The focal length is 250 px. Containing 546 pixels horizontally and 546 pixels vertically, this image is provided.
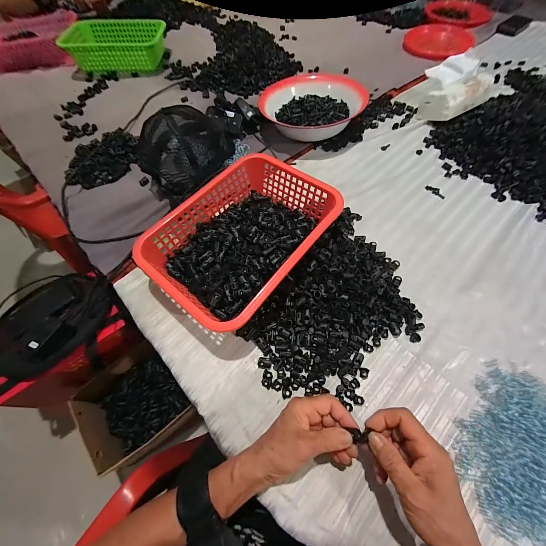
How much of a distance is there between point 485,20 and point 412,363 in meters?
1.399

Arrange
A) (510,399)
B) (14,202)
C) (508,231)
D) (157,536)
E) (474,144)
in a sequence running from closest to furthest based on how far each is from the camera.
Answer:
(157,536), (510,399), (508,231), (474,144), (14,202)

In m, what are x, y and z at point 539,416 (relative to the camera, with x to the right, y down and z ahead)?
(0.342, 0.185, 0.323)

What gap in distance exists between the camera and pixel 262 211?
47.4cm

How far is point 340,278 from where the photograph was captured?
392 mm

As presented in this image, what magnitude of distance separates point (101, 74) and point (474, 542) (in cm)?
125.8

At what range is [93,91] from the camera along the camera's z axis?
747mm

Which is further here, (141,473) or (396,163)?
(396,163)

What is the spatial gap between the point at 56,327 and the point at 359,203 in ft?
2.350

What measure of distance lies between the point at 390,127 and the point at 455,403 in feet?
2.034

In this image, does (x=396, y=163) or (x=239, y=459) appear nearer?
(x=239, y=459)

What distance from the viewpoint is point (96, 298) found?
0.617 meters

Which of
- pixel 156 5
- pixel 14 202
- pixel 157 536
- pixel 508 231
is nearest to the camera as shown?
pixel 157 536

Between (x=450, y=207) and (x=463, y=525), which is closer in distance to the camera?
(x=463, y=525)

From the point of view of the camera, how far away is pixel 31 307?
0.598 meters

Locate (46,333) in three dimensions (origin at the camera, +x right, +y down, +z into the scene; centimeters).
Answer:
(-50.0, 13.2, 55.5)

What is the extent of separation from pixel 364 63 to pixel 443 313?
0.823 meters

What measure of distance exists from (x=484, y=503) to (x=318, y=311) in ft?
0.945

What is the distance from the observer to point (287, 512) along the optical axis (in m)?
0.290

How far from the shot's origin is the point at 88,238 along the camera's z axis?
1.606ft

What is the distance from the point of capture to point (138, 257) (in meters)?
0.375

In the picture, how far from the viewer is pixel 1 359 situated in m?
0.563

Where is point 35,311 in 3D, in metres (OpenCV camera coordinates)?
(-0.556, 0.089, 0.589)
